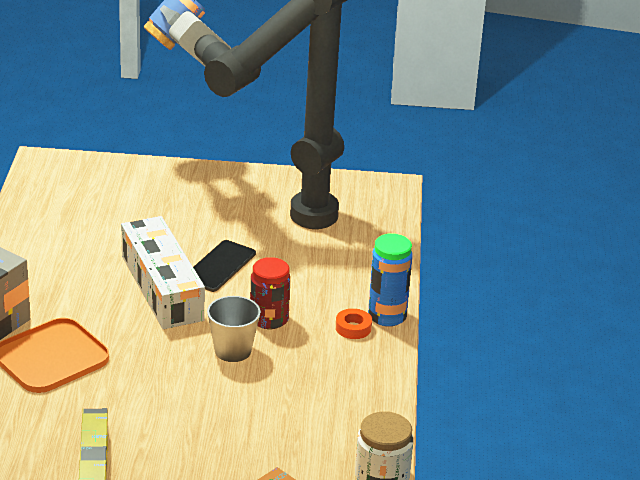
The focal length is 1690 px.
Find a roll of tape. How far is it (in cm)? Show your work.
Position in the image: (353, 318)
Opposite edges: (336, 323), (371, 323)
Size in the image = 371 - 336 = 35 px
Physical size ≈ 5.8 cm
Distance from the camera = focal length × physical size / size in the image = 1690 × 5.8 / 35 = 280.1 cm
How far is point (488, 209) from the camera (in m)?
4.744
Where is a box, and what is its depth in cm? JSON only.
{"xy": [163, 272], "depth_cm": 277.6}
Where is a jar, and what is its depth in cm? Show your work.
Position in the image: (384, 447)
Opposite edges: (357, 444), (412, 448)
Size in the image = √((412 - 357)² + (448 - 444)²) = 55 px
Physical size ≈ 7.9 cm
Distance from the camera = focal length × physical size / size in the image = 1690 × 7.9 / 55 = 242.7 cm
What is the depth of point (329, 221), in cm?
302.8
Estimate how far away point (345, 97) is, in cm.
524.6
